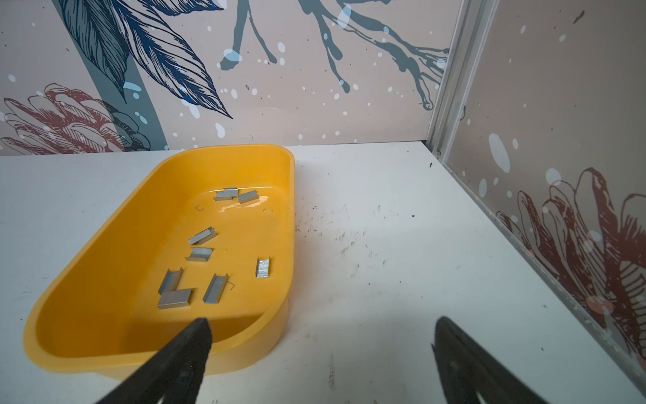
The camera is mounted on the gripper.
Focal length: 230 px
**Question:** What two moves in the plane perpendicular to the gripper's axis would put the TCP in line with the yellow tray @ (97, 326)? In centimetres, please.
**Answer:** left by 16.7, then down by 6.9

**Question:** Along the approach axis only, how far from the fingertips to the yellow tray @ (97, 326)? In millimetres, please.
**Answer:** 51

